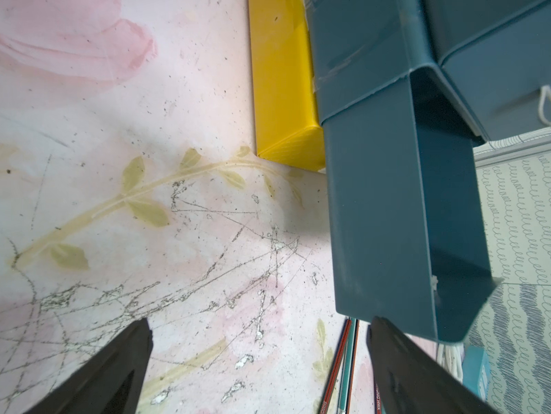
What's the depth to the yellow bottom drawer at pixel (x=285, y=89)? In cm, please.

20 centimetres

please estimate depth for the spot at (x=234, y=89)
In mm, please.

231 millimetres

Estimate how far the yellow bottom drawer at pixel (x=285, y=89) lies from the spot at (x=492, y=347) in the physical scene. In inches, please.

31 inches

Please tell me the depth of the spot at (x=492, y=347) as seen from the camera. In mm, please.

613 millimetres

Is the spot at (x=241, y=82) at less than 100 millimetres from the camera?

no

